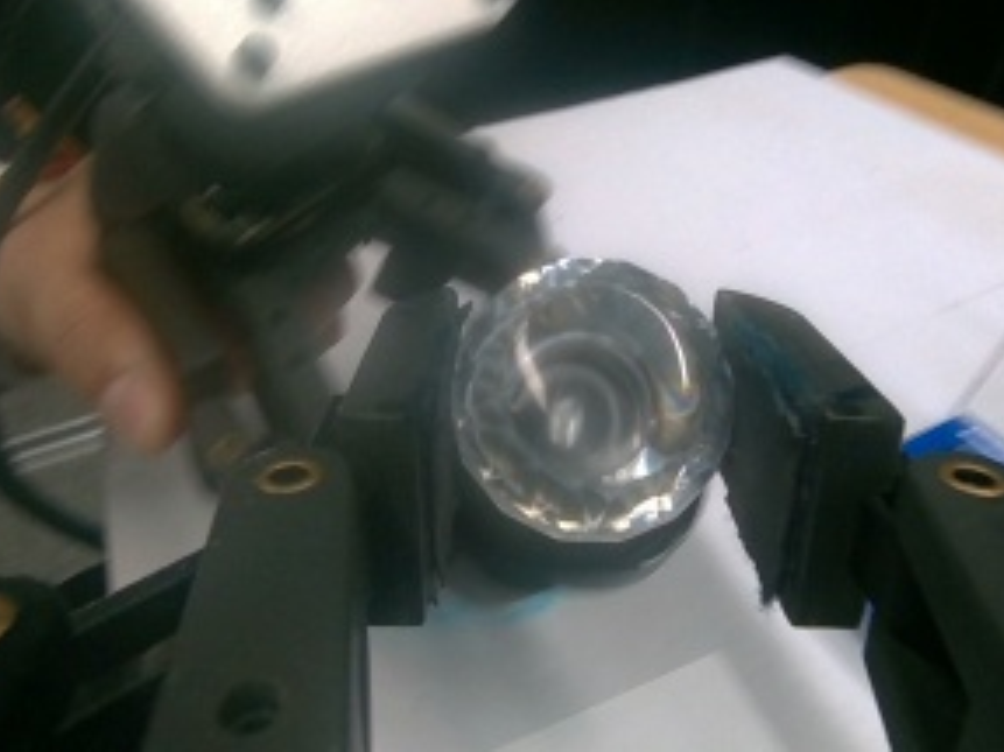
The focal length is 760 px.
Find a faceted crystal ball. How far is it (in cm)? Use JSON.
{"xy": [592, 376], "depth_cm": 8.7}
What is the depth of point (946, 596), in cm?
6.0
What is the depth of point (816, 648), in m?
0.212
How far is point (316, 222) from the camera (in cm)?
16.9
